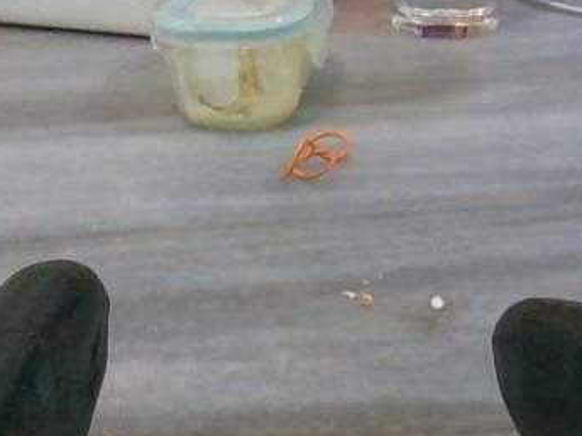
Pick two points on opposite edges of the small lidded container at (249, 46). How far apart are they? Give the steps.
Actual size ≈ 7.0 cm
Edge pixels: (154, 46), (327, 46)
Apparent size = 327 - 154 = 173 px
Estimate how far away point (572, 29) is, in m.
0.354
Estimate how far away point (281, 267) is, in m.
0.198
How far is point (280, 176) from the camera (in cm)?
24.3
